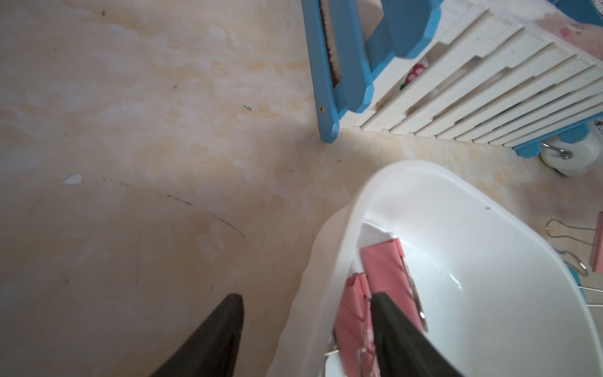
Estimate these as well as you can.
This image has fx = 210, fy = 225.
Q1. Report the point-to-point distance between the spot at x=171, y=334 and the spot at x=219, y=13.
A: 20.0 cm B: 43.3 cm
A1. A

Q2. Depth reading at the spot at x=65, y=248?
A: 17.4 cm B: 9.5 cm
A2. B

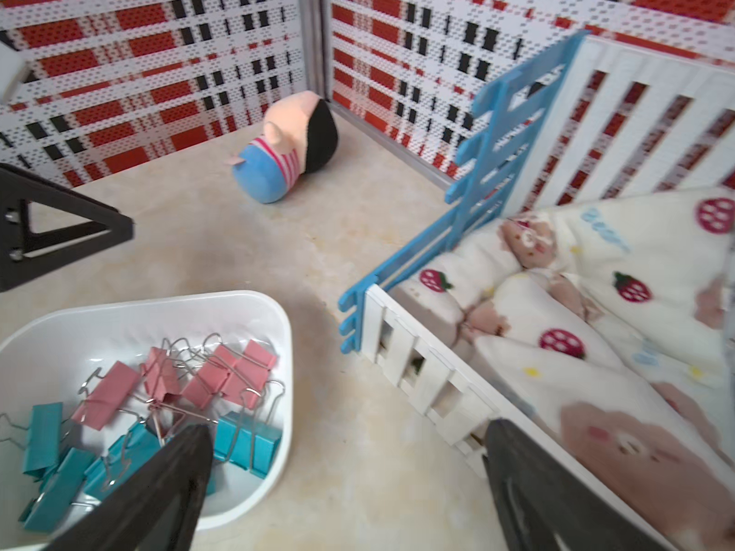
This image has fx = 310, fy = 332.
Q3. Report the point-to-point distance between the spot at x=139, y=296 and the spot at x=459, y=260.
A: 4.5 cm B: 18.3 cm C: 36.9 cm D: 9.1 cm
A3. C

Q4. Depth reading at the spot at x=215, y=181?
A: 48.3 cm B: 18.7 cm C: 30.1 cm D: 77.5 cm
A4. A

